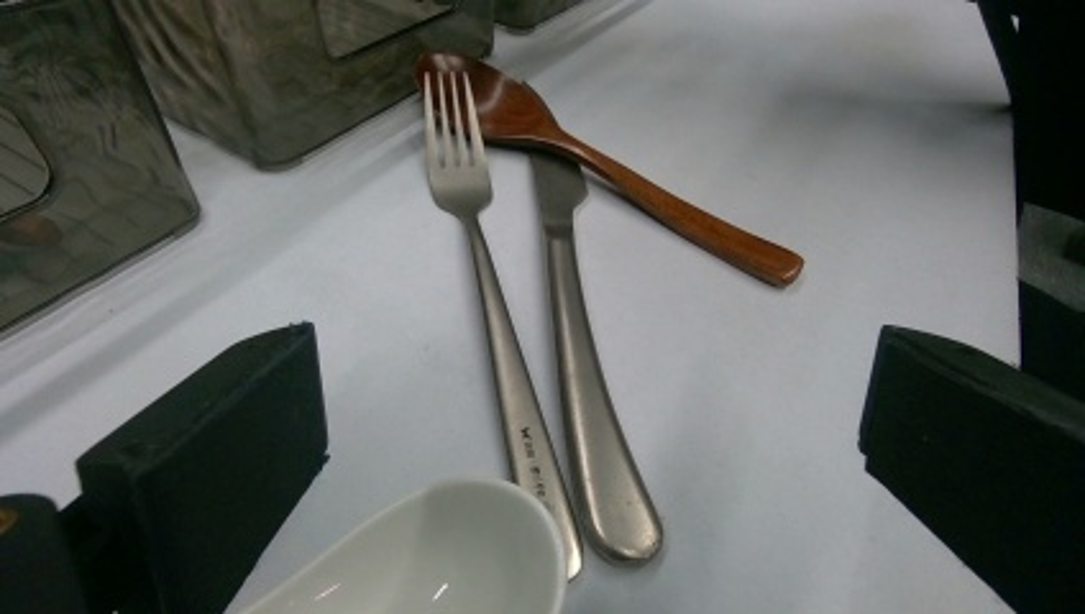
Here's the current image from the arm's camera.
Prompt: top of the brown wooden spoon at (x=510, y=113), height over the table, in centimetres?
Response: 1.7cm.

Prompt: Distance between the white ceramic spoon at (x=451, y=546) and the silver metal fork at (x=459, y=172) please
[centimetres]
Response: 14.5cm.

